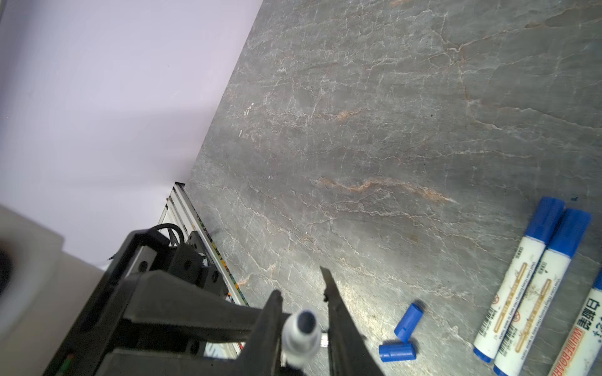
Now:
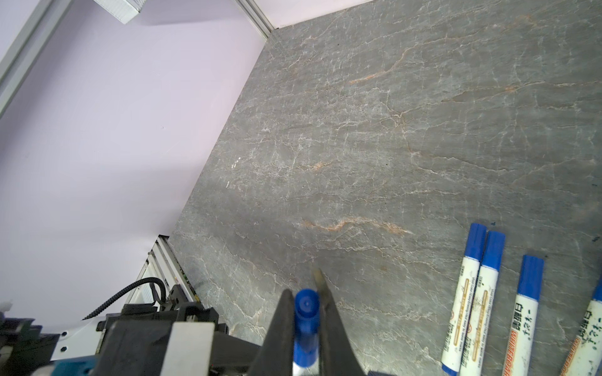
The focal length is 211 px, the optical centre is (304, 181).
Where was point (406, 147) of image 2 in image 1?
[461, 93]
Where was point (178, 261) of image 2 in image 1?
[195, 208]
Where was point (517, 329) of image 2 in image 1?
[585, 328]
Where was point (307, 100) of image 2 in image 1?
[333, 31]
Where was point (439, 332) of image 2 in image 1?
[474, 313]
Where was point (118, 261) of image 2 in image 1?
[139, 205]
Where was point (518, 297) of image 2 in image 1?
[594, 292]
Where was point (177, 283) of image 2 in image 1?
[194, 229]
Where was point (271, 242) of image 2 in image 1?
[286, 198]
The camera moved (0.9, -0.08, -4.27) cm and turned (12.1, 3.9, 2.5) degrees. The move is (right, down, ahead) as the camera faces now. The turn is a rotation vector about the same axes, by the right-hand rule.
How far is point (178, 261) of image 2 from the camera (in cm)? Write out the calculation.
Match in image 1: (195, 208)
Lens distortion: small
With the camera's turn undone = (195, 208) rotated by (-12.1, -3.9, -2.5) degrees = (172, 263)
Parallax in x = 172 - 178 = -6 px, too small to triangulate
Depth by eye ~ 55.2 cm
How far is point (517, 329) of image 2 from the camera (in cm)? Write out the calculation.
Match in image 1: (585, 328)
Lens distortion: small, but non-square pixels can throw off triangulation
Depth by eye ~ 18.2 cm
